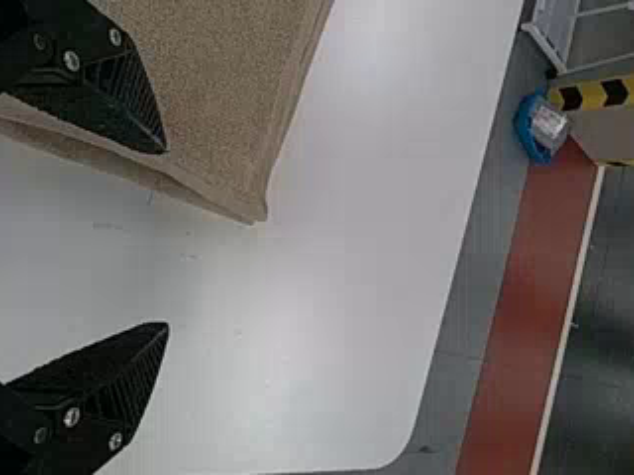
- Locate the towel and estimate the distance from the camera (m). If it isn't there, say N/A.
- [218, 90], 0.259 meters
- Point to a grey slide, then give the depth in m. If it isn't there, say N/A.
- N/A
